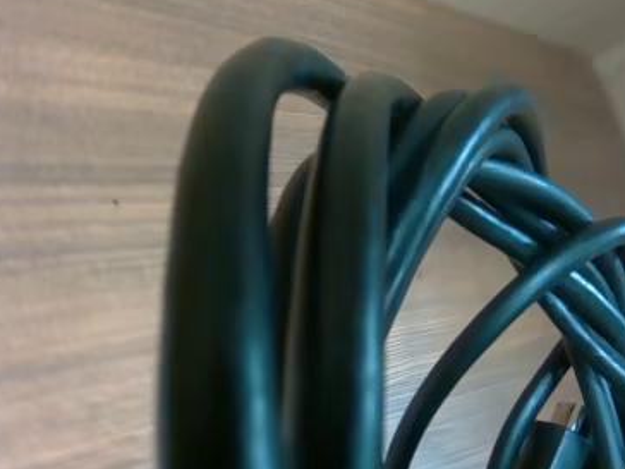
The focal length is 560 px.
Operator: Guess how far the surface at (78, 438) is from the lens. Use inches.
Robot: 10.7 inches
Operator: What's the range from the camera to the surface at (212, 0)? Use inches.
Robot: 16.8 inches
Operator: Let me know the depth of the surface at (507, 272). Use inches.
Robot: 20.9 inches
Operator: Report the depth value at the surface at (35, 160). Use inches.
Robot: 12.1 inches
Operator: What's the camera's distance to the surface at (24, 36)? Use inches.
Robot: 12.9 inches
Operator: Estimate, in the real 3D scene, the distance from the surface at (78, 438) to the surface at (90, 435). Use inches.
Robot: 0.2 inches
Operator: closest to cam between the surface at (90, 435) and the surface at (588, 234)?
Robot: The surface at (588, 234)
